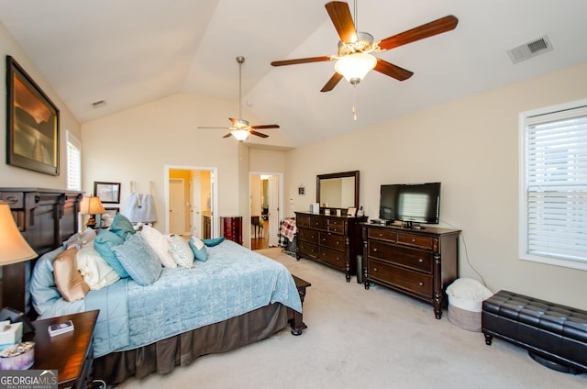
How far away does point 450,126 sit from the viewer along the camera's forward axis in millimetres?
3518

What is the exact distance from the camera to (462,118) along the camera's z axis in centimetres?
339

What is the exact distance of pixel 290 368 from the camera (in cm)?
222

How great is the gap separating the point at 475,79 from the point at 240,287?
3.53 meters

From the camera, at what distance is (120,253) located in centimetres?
213

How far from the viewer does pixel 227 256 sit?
120 inches

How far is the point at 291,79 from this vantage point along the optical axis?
4516mm

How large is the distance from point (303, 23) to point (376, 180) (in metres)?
2.70

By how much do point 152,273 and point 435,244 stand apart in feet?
10.0

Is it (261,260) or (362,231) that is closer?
(261,260)

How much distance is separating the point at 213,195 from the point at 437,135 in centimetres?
470

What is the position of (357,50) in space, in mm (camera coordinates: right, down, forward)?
(496, -1116, 2018)

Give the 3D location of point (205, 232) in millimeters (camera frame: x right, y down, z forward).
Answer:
(-2414, 1049, 7152)

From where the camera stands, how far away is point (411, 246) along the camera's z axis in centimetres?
341

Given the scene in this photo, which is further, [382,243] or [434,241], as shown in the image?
[382,243]

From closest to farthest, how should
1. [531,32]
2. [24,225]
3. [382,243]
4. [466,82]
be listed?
1. [24,225]
2. [531,32]
3. [466,82]
4. [382,243]

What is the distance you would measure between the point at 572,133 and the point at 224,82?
502 cm

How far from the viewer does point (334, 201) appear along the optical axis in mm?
5535

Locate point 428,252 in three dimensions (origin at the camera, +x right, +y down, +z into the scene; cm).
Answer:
(168, 72, 322)

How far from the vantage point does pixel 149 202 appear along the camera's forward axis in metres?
5.18

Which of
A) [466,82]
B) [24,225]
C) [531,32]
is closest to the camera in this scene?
[24,225]

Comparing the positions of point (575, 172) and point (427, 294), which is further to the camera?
point (427, 294)

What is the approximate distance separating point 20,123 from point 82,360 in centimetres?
196
